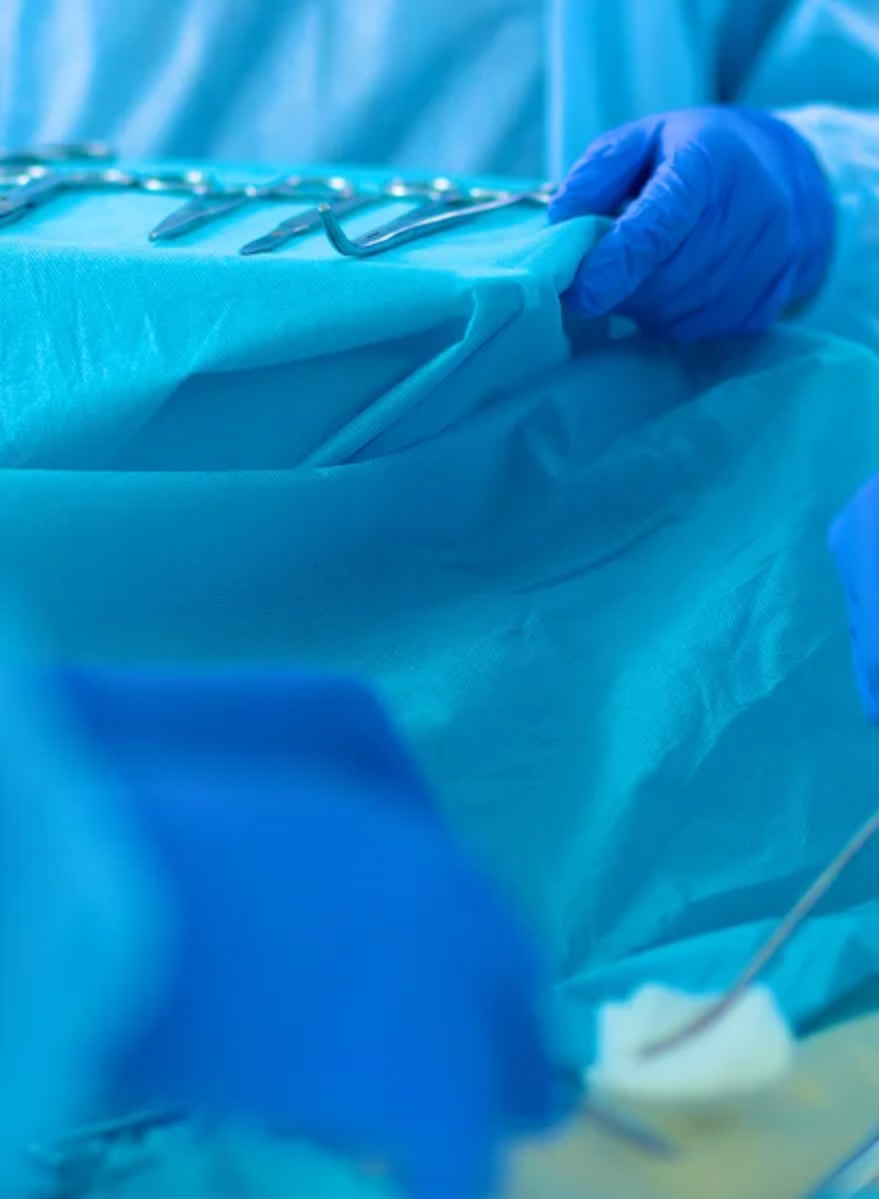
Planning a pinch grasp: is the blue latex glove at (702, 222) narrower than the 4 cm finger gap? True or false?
False
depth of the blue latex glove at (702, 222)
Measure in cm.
Roughly 91.2 cm.
